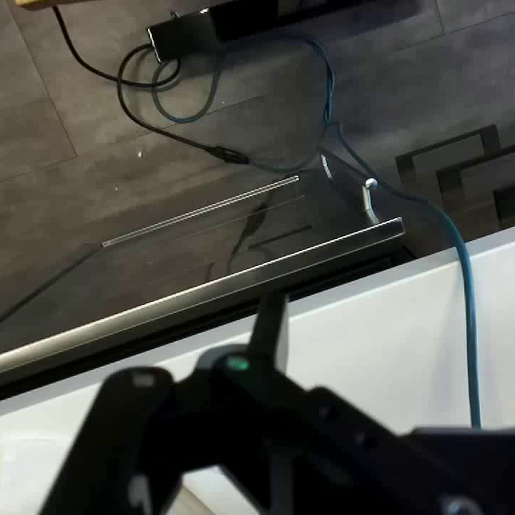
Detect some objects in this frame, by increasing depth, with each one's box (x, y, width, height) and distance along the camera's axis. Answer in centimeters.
1. black drawer handle: [396, 124, 105, 63]; 103.4 cm
2. black power cable: [116, 44, 134, 121]; 127.3 cm

